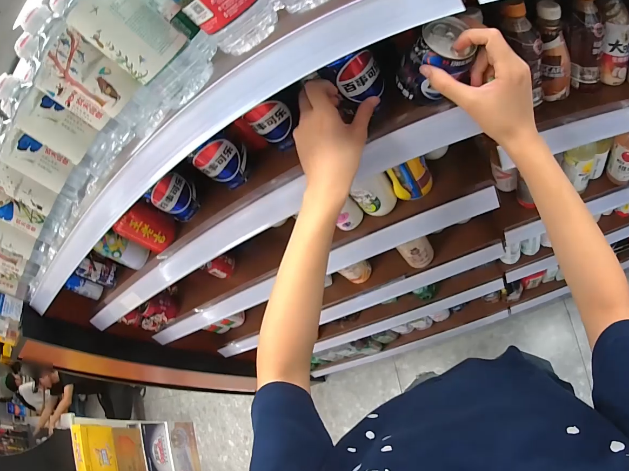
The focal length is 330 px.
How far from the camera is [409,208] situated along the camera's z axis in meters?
0.553

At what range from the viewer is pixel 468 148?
0.526m

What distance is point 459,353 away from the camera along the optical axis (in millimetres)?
1317

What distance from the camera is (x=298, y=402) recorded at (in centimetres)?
30.5

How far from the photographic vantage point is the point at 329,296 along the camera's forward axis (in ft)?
2.947

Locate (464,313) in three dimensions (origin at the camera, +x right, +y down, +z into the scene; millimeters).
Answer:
(590, 305, 1190)

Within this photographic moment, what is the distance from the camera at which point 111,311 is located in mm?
653

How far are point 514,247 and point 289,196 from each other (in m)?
0.701

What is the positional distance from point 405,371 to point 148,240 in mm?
1326

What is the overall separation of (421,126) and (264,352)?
311 millimetres

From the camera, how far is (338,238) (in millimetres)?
594

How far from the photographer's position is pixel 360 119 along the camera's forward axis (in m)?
0.347

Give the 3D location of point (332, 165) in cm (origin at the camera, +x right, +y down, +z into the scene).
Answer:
(1.6, -7.0, 32.5)

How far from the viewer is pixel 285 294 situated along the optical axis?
0.344 m

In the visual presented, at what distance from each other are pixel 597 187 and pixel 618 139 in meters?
0.157

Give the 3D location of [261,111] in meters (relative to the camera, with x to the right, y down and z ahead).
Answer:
(-0.069, -0.152, 0.385)
